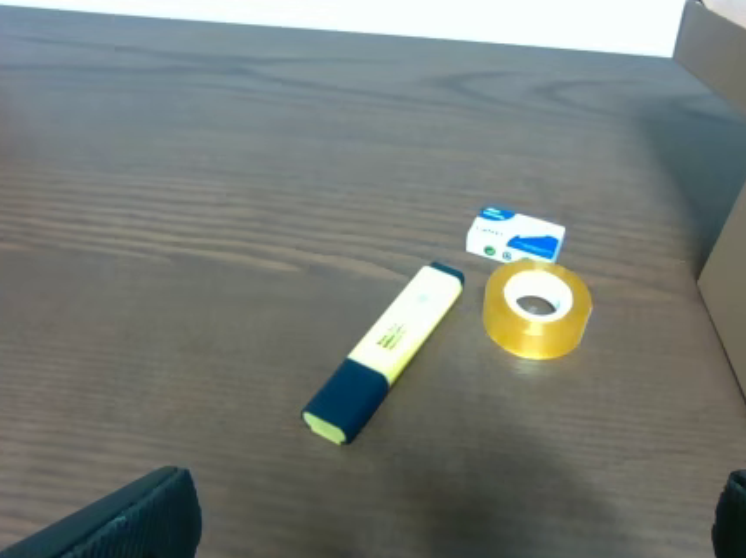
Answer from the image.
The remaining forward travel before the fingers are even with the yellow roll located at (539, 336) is 17 centimetres.
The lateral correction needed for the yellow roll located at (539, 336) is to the right.
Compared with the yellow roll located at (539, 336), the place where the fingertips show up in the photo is lower.
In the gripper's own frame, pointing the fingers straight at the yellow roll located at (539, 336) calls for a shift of 4 centimetres right and 7 centimetres down.
